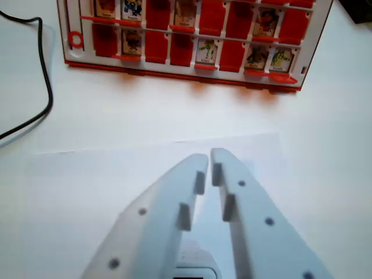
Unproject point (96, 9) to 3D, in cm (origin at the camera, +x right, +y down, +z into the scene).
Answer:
(-10.8, -14.7, 23.8)

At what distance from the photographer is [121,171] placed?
0.740 feet

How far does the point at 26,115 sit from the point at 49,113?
0.03 metres

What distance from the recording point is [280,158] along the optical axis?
0.772 feet

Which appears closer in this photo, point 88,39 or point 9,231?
point 9,231

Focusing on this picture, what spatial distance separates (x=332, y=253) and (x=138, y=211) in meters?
0.23

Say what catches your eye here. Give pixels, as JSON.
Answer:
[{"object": "black cable", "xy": [48, 87]}]

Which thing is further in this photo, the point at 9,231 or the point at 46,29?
the point at 46,29

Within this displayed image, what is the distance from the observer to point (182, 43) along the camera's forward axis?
0.812ft

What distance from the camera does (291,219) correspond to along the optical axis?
0.691 feet

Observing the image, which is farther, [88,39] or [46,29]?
[46,29]

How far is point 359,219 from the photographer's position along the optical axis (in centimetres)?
21.1

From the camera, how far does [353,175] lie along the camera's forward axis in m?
0.23

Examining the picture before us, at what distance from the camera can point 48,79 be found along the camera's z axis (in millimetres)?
258

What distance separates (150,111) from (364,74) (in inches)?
11.89

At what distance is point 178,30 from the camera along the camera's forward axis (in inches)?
9.46

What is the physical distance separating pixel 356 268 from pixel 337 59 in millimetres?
263

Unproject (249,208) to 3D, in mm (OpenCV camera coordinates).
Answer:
(20, 25, 67)
